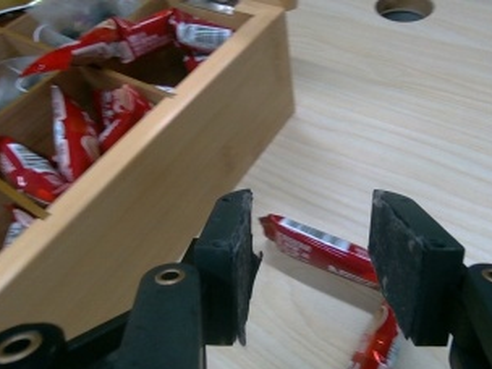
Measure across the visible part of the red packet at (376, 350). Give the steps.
Actual size ≈ 1.4 cm
Endpoints: (361, 343), (394, 359)
Size in the image = √((394 - 361)² + (359 - 343)²) = 37 px
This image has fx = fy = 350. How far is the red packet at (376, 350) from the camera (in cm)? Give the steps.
Distance from the camera = focal length · actual size / size in the image = 350 · 1.4 / 37 = 13.2 cm
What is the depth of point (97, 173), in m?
0.134
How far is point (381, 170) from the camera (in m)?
0.212
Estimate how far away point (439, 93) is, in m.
0.243
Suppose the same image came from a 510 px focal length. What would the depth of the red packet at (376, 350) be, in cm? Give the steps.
Distance from the camera = focal length · actual size / size in the image = 510 · 1.4 / 37 = 19.3 cm
